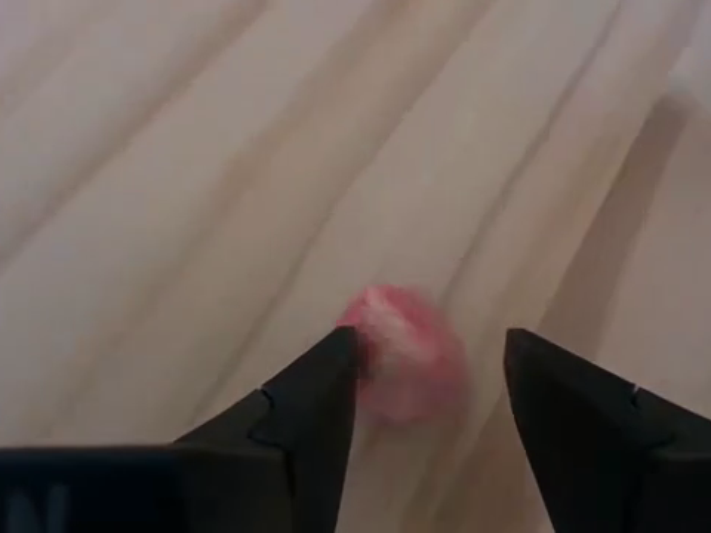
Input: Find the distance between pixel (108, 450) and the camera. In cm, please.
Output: roughly 3.7 cm
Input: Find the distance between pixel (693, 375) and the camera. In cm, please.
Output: roughly 13.6 cm
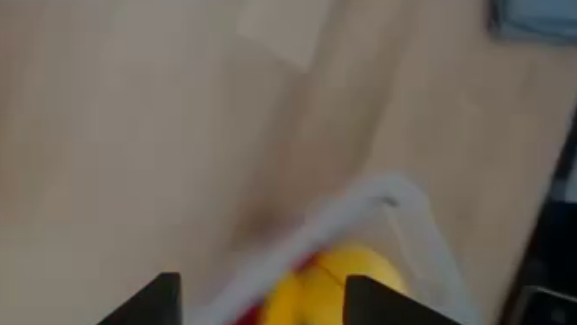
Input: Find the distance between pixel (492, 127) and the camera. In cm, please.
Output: roughly 34.0 cm
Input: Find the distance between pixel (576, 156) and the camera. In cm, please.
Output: roughly 39.2 cm
